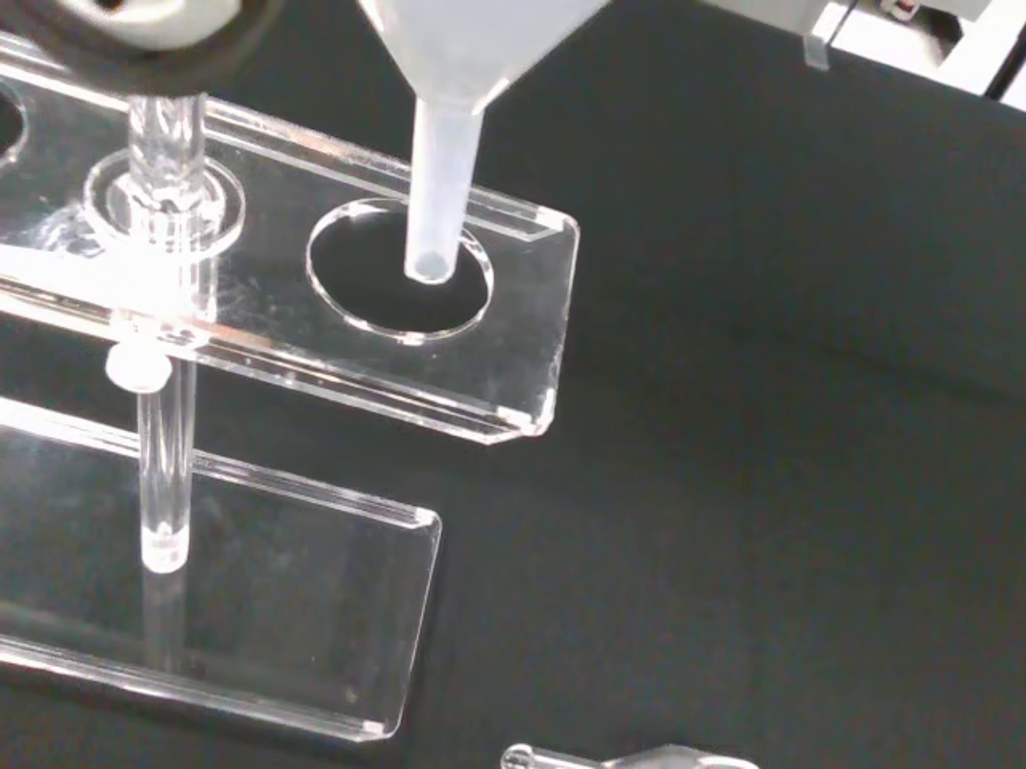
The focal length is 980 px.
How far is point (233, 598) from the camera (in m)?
0.369
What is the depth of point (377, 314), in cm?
22.5
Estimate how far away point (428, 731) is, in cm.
36.1
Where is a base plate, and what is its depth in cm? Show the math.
Location: (286, 624)
Endpoints: (167, 698), (224, 458)
Apparent size = √((224 − 167)² + (698 − 458)²) = 247 px
True size ≈ 9.8 cm
Distance from the camera = focal length × true size ÷ apparent size = 980 × 9.8 ÷ 247 = 38.9 cm
